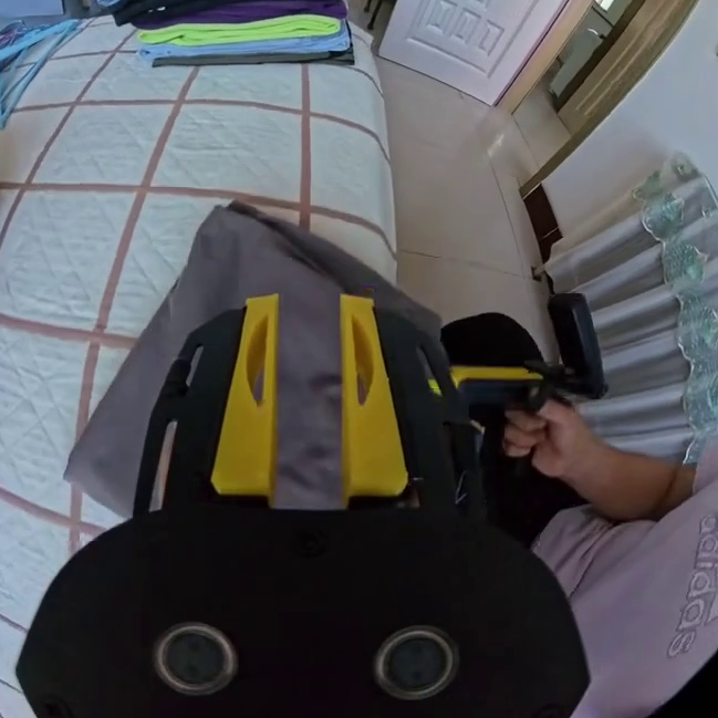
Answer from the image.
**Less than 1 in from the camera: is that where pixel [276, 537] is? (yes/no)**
no

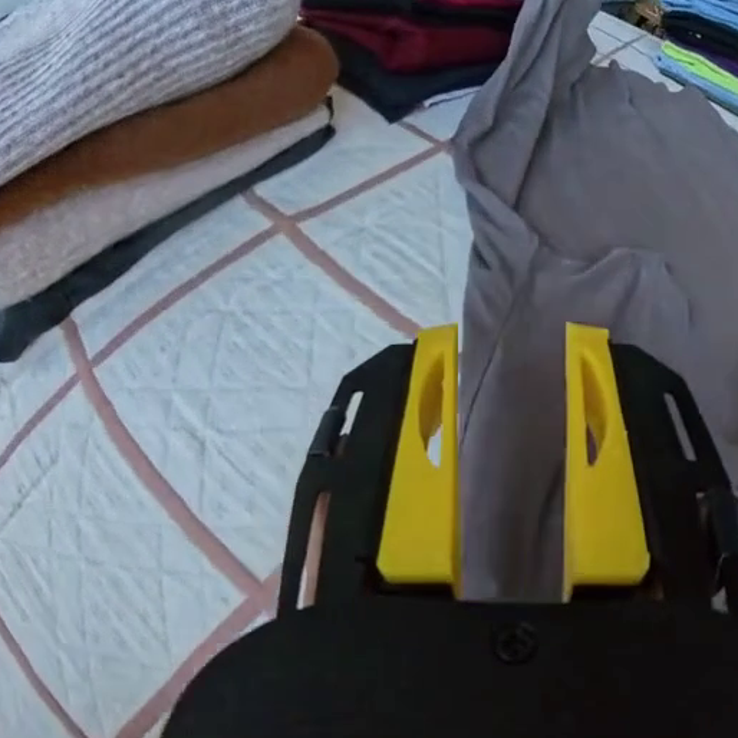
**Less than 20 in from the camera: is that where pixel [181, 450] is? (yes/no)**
yes

